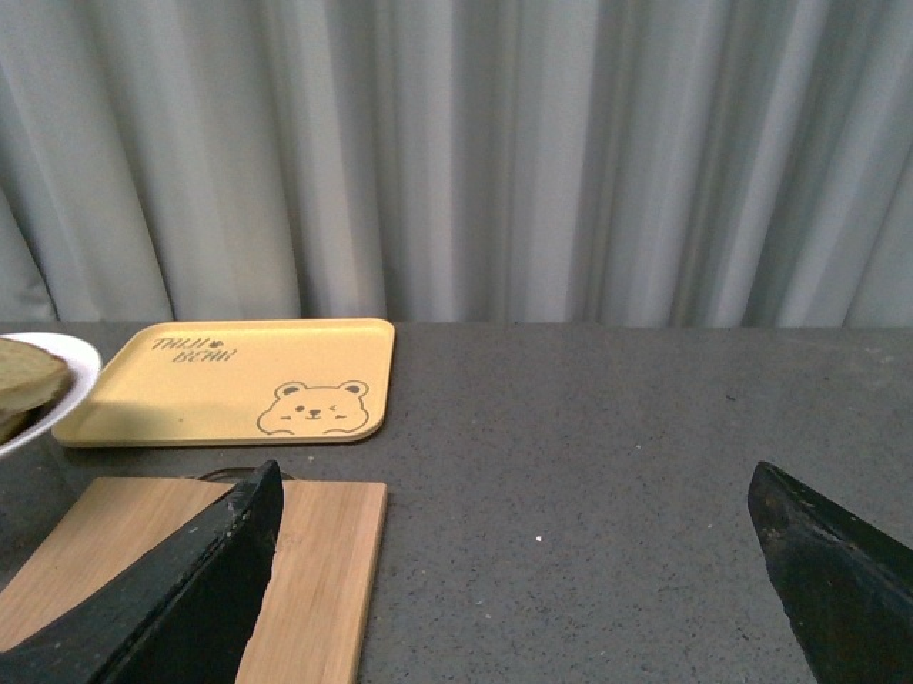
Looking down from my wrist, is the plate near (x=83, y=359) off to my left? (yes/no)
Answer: yes
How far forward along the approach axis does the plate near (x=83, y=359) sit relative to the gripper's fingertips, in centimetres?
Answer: 29.6
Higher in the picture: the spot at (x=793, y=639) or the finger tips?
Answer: the finger tips
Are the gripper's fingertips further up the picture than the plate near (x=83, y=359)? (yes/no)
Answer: no
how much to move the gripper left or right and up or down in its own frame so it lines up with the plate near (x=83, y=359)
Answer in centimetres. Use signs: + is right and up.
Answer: [-29.8, -15.6]
